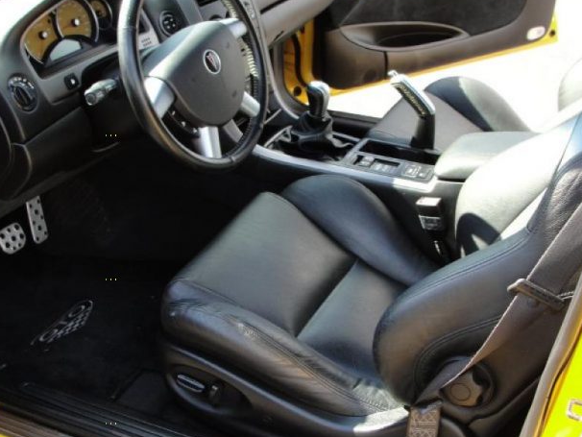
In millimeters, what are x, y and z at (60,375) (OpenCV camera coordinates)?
(-572, 388, 1804)

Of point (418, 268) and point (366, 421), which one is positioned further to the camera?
point (418, 268)

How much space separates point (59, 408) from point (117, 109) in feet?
2.24

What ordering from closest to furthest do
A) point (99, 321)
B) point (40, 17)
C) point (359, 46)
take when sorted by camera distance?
1. point (40, 17)
2. point (99, 321)
3. point (359, 46)

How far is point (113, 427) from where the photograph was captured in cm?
145

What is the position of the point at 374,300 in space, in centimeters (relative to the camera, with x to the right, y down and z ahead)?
(18, 18, 161)

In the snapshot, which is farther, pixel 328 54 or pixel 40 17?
pixel 328 54

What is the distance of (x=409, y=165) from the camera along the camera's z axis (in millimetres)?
1957

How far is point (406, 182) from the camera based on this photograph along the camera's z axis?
185cm

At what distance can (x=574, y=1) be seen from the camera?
11.7ft

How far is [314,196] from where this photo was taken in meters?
1.78

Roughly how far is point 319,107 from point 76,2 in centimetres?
82

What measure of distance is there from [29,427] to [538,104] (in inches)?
96.1

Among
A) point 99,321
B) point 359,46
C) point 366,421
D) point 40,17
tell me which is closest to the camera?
point 366,421

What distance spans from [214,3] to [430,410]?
1.42 meters

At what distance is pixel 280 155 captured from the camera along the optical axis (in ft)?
6.78

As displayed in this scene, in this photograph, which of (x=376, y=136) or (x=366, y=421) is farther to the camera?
(x=376, y=136)

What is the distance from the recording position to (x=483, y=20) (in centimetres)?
288

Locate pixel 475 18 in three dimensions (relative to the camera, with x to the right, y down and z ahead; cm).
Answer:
(73, -78, 287)

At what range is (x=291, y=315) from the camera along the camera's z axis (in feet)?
5.00

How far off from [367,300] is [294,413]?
37 cm

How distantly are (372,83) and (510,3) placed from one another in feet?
2.02

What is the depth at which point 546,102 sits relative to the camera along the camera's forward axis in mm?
3087
